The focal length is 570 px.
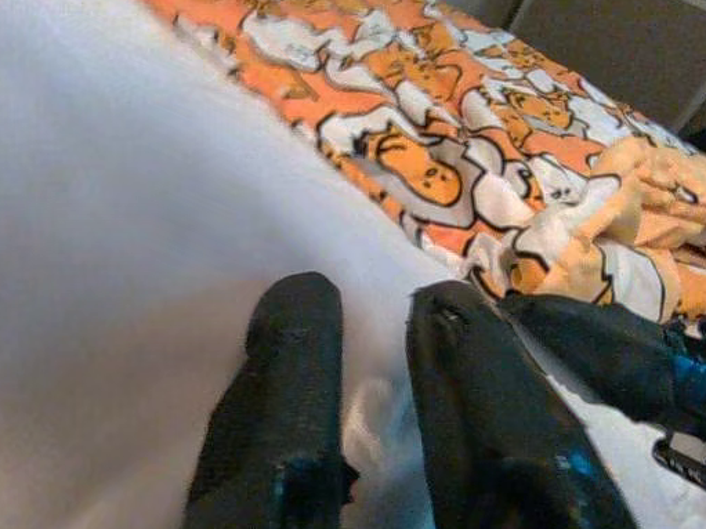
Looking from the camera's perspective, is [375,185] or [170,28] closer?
[375,185]

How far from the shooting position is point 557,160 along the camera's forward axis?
70.5 cm

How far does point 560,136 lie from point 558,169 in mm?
167

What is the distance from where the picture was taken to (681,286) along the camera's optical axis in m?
0.56

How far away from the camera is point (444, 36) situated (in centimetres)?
98.4

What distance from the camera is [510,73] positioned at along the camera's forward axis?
969 mm

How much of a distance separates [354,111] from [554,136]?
12.67 inches

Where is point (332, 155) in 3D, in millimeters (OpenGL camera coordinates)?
(-21, 109, -561)

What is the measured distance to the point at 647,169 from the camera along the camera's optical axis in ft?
1.93

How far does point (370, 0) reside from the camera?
1042 mm

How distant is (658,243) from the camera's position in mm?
572

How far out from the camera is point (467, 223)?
53.0 centimetres

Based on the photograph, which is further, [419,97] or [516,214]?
[419,97]

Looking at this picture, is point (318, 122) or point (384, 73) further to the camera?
point (384, 73)

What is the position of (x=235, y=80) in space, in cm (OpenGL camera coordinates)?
(-13.5, 21.0, -63.3)

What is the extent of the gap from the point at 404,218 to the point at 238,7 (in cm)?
48.2

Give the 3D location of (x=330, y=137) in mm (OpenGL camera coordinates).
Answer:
(-23, 132, -582)

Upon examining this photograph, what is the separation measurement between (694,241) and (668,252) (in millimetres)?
63

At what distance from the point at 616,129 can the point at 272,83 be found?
0.59m

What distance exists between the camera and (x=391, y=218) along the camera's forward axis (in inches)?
20.41

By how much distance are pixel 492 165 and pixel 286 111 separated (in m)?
0.23
